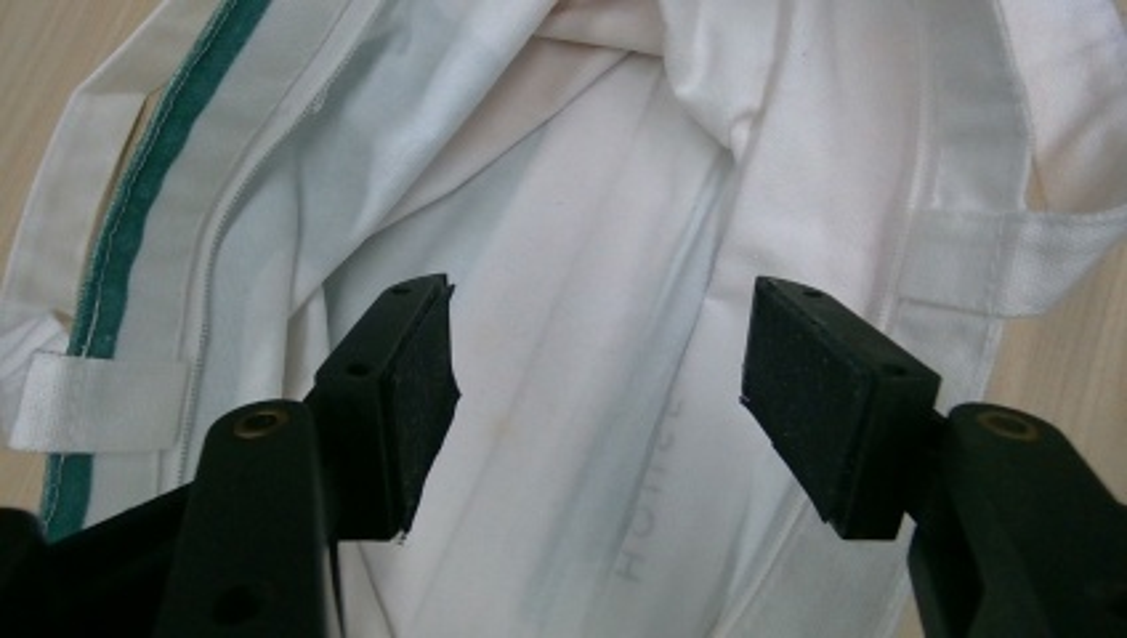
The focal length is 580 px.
please estimate depth for the white cloth bag at [604, 155]
=> 21.2 centimetres
What's the z-distance of the strap at [75, 416] from the camera?
=> 14.1 centimetres
To grasp the strap at [75, 416], what opening width is needed?
=> 2.3 centimetres
